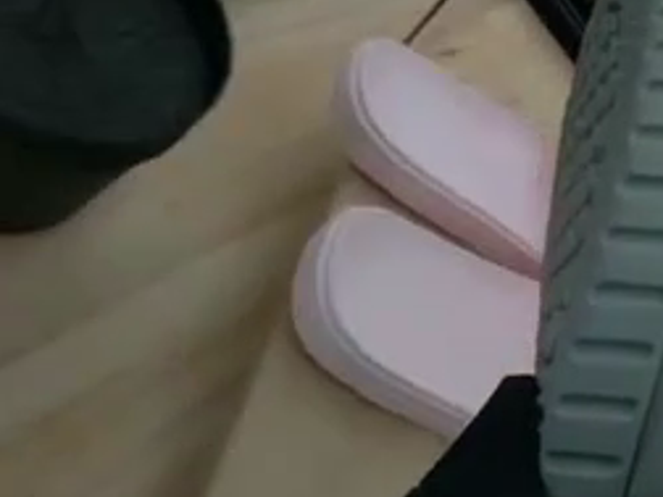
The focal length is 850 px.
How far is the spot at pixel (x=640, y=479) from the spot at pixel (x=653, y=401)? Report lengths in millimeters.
About 7 mm.
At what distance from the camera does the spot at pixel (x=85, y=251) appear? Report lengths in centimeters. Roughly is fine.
Maybe 39 cm.
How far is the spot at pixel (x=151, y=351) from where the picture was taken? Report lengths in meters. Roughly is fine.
It's about 0.39 m away.
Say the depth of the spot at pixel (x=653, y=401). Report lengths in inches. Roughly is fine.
It's about 3 in away.
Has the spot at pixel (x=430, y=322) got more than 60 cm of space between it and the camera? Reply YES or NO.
NO
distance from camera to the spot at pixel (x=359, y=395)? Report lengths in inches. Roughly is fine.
Around 14 in.
